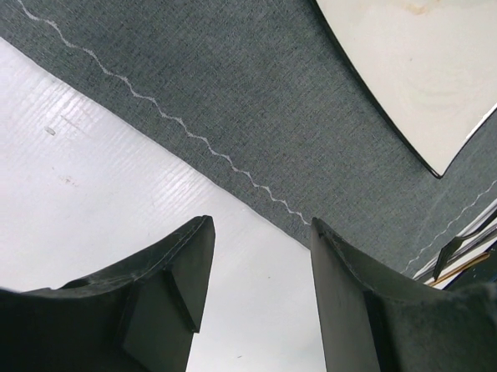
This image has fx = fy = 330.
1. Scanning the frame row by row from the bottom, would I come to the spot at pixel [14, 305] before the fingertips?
yes
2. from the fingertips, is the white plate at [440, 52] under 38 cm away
yes
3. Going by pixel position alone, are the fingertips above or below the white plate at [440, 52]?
below
